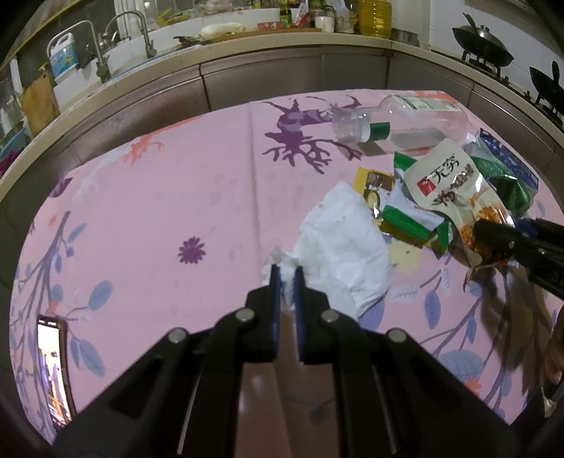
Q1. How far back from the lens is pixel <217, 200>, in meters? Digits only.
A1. 0.201

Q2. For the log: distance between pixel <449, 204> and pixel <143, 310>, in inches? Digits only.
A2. 10.3

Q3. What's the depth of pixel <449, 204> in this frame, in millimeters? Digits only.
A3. 142

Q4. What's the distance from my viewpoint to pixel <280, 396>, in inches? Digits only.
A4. 4.0

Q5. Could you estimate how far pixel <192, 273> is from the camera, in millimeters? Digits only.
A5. 156

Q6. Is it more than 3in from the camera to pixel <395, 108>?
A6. yes

